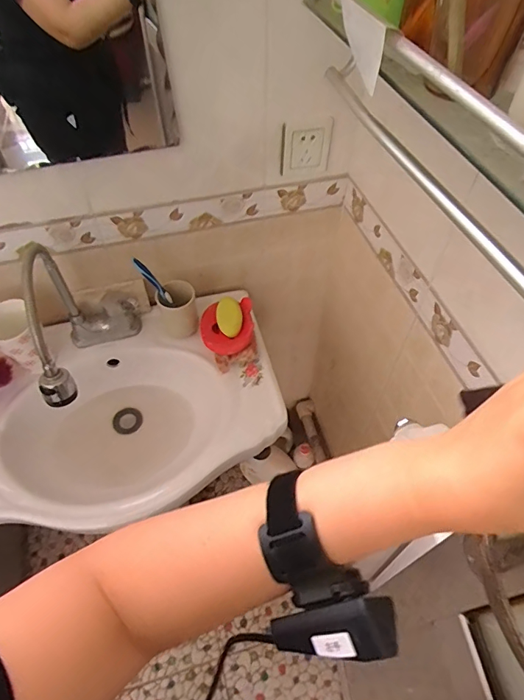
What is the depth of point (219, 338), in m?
0.823
